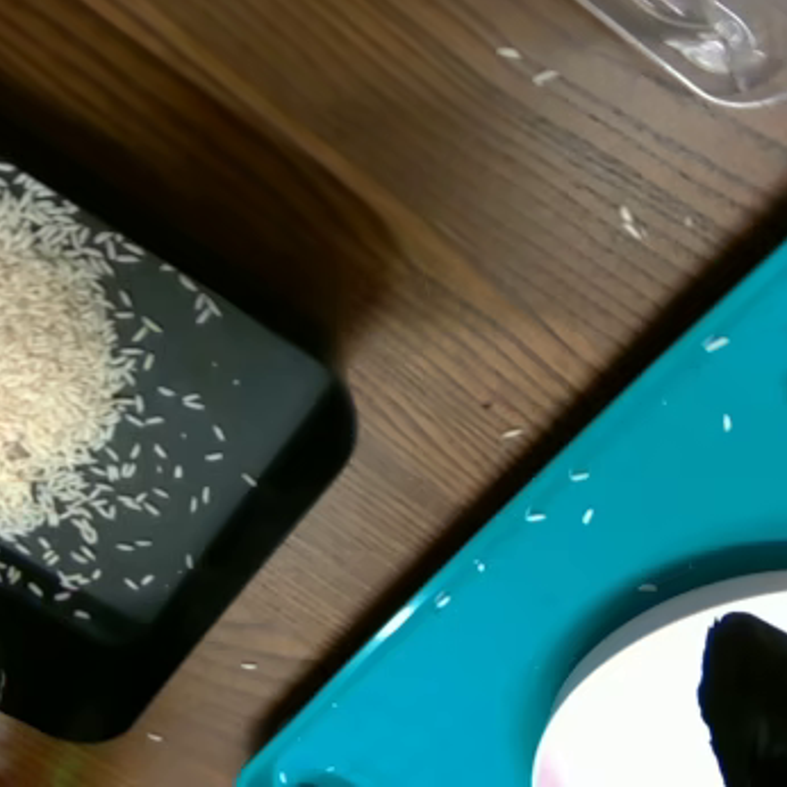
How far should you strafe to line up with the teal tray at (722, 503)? 12.5 cm to the right
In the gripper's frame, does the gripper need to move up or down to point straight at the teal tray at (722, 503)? down
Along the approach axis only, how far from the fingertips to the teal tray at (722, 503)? 13.4 cm
